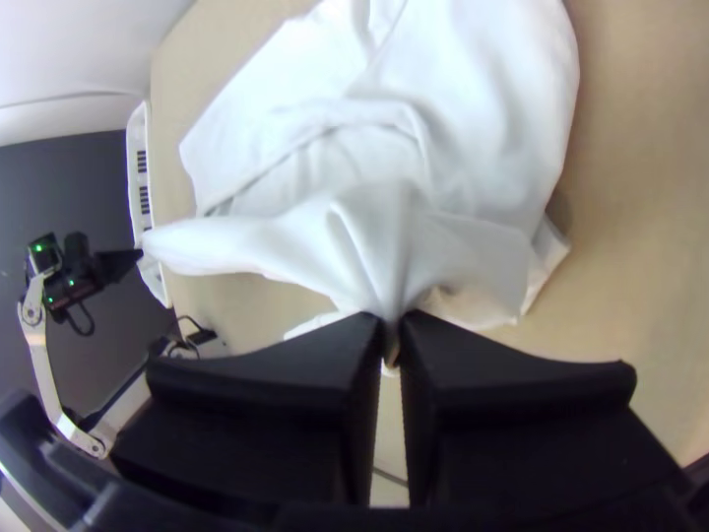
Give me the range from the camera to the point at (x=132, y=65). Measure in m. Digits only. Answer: 0.657
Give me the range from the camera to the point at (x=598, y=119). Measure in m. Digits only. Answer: 0.158
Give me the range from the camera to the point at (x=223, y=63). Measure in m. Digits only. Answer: 0.404
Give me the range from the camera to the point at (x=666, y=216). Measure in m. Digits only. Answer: 0.144
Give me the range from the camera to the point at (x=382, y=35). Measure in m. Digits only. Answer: 0.224
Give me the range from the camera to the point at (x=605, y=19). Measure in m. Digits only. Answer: 0.127
